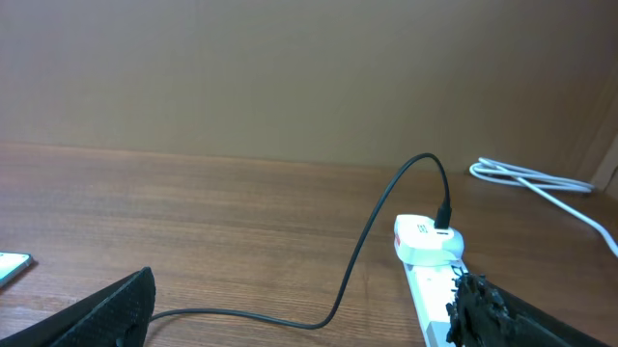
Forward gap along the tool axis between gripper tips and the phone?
18.9 centimeters.
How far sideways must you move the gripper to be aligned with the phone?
Left: 31.3 centimeters.
